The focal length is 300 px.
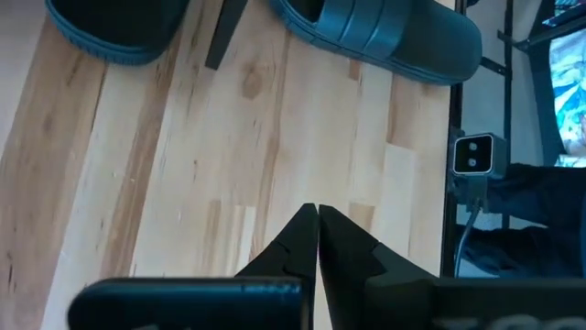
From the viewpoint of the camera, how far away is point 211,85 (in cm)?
25.0

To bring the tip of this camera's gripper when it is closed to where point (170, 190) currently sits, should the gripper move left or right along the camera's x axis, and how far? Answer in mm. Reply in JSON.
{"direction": "left", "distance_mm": 107}

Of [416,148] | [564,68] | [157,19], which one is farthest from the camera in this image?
[564,68]

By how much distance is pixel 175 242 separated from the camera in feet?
0.746

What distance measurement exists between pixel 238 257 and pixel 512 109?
219.6cm

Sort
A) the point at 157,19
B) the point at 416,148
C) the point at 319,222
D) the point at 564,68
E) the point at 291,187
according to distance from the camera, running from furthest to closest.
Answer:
the point at 564,68, the point at 416,148, the point at 291,187, the point at 157,19, the point at 319,222

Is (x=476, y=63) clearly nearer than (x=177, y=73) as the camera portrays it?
No

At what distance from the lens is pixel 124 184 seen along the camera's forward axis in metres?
0.217

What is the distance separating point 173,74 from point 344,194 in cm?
18.7

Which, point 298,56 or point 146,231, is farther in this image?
point 298,56

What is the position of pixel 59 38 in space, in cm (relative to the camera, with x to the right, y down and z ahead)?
(-16.7, -9.2, 20.8)

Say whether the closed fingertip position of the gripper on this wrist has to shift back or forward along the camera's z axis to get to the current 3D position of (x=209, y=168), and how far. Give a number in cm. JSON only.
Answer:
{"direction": "forward", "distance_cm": 13.3}

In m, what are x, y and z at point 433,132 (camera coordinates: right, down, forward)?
(0.166, -0.042, 0.354)

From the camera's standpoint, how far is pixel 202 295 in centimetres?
3.4

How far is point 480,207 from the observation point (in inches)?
13.60

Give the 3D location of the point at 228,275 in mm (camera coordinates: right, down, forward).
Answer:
(-55, 88, 242)

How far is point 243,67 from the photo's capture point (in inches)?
10.32

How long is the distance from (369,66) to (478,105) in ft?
5.681

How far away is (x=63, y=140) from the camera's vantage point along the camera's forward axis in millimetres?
204

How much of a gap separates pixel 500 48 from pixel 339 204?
7.143ft

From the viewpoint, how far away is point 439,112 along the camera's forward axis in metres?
0.362

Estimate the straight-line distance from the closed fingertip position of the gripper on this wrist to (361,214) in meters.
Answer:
0.200

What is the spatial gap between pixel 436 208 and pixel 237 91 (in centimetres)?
25.7

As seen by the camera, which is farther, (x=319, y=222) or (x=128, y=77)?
(x=128, y=77)

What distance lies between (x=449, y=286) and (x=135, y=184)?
23.0cm

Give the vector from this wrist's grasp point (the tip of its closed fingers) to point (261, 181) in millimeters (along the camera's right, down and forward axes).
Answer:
(-40, -7, 151)

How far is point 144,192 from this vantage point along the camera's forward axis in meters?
0.222
